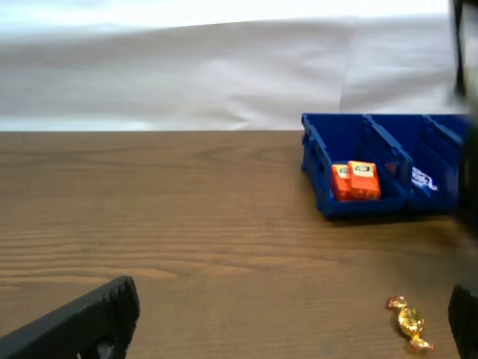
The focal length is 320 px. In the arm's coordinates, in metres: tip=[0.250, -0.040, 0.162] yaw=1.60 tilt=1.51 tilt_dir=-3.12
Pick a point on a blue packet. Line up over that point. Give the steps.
Blue packet: pixel (424, 179)
Going straight down, the gripper lands: below the image
Offset right in the image ≈ 0.186 m
Offset up in the image ≈ 0.344 m
Image right, in the arm's axes = (cos(yaw), sin(yaw)) = (cos(1.60), sin(1.60)) = (-0.029, 1.000)
Image up, in the arm's axes = (-sin(yaw), cos(yaw)) = (-1.000, -0.029)
Move = offset right · image right + offset up · image up = 0.186 · (-0.029, 1.000) + 0.344 · (-1.000, -0.029) = (-0.349, 0.176) m
New position = tip + move = (0.250, -0.040) + (-0.349, 0.176) = (-0.099, 0.136) m
Length of the move = √((-0.349)² + 0.176²) = 0.391 m
Lined up to begin with (within 0.02 m)? 0.391 ≥ 0.02, so no
